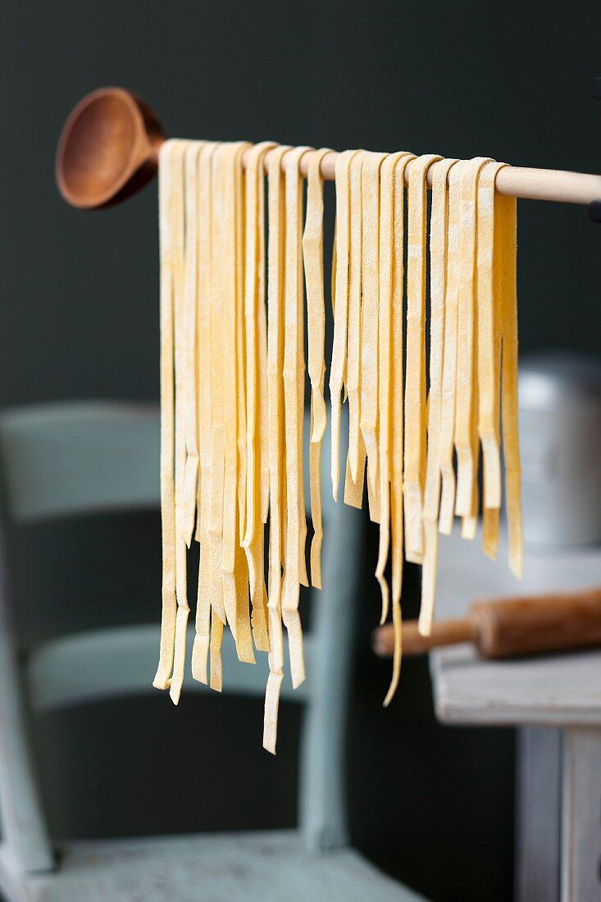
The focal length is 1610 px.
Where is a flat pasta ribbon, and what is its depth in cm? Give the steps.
Pixel: (276, 440)
Endpoints: (271, 751), (280, 147)
Apparent span = √((280 - 271)² + (751 - 147)²) = 604 px
Actual span ≈ 24.2 cm
Distance from the camera = focal length × actual span / apparent span = 1610 × 24.2 / 604 = 64.5 cm
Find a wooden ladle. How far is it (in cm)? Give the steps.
Pixel: (107, 149)
Endpoints: (78, 207), (135, 95)
Apparent span = √((135 - 78)² + (207 - 95)²) = 126 px
Actual span ≈ 6.4 cm
Distance from the camera = focal length × actual span / apparent span = 1610 × 6.4 / 126 = 81.8 cm
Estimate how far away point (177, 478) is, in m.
0.692
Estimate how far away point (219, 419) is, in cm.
68.4
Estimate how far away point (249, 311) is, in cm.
66.4
